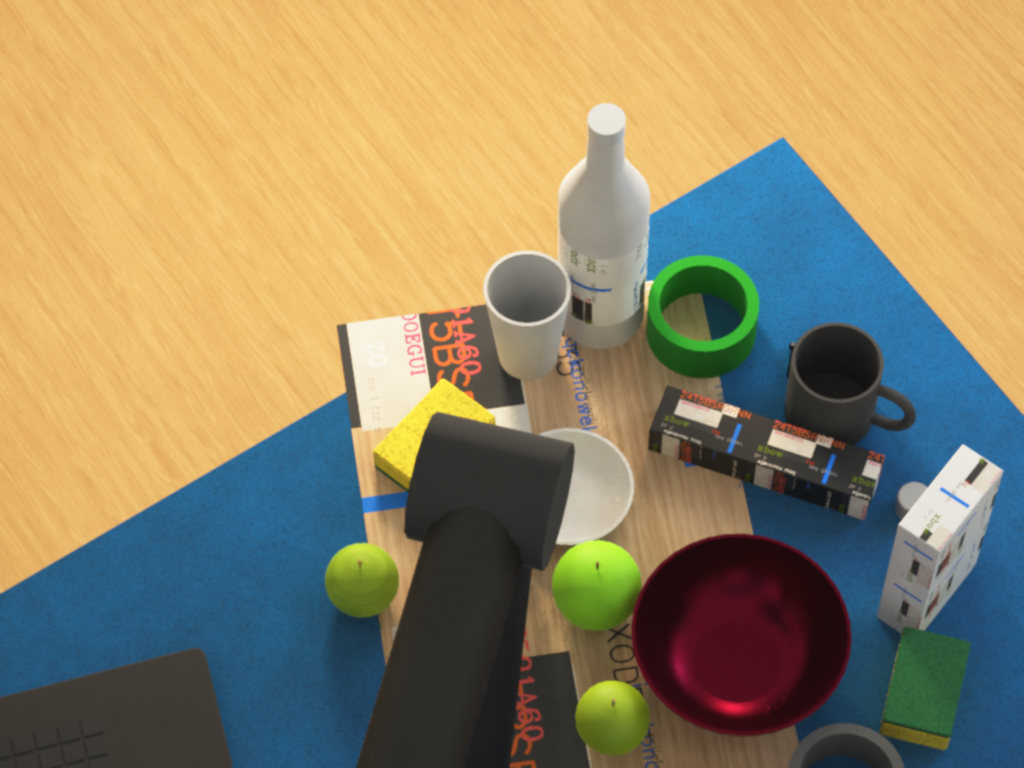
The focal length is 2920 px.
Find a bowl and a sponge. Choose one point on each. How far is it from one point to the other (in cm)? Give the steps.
Bowl: at (741, 634), depth ≈ 241.3 cm
Sponge: at (925, 688), depth ≈ 235.8 cm
Offset across the image ≈ 15.0 cm
Depth offset = 241.3 − 235.8 = 5.5 cm
Total distance = √(offset across the image² + depth offset²) = √(15.0² + 5.5²) = 16.0 cm
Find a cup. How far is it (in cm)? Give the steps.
Pixel: (527, 311)
Opposite edges: (491, 323), (567, 305)
Size in pixels = √((567 − 491)² + (323 − 305)²) = 78 px
True size ≈ 6.6 cm
Depth = focal length × true size / size in pixels = 2920 × 6.6 / 78 = 247.1 cm
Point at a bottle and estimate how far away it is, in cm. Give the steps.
Pixel: (604, 236)
Opposite edges: (558, 226), (648, 226)
Size in pixels = 648 − 558 = 90 px
True size ≈ 7.4 cm
Depth = focal length × true size / size in pixels = 2920 × 7.4 / 90 = 240.1 cm
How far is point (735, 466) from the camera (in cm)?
246.8
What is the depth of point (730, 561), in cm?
240.9
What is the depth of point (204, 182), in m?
3.689
